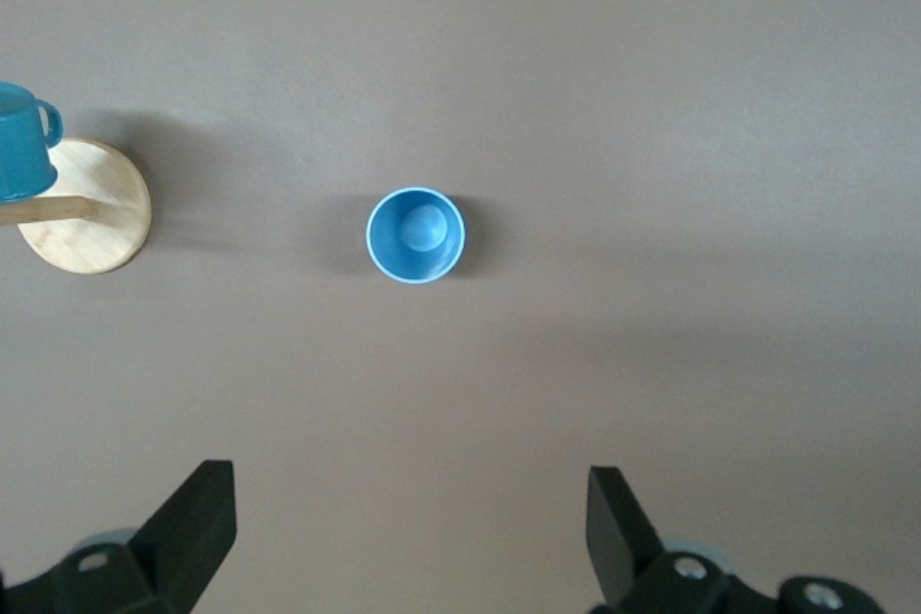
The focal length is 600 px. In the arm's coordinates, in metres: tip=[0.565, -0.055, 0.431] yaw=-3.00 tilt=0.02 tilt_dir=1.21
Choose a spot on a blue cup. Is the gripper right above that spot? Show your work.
Blue cup: at (2, 135)
Where the gripper would land: (444, 289)
Error right in the picture ≈ -0.312 m
Error up in the picture ≈ 0.140 m
Picture right, in the arm's axes = (cos(yaw), sin(yaw)) = (cos(-3.00), sin(-3.00)) = (-0.990, -0.141)
Picture up, in the arm's axes = (-sin(yaw), cos(yaw)) = (0.141, -0.990)
Move = error right · picture right + error up · picture up = -0.312 · (-0.990, -0.141) + 0.140 · (0.141, -0.990) = (0.329, -0.095) m
New position = tip + move = (0.565, -0.055) + (0.329, -0.095) = (0.894, -0.150) m
Length of the move = √(0.329² + (-0.095)²) = 0.342 m
Lined up (within 0.02 m)? 0.342 ≥ 0.02, so no
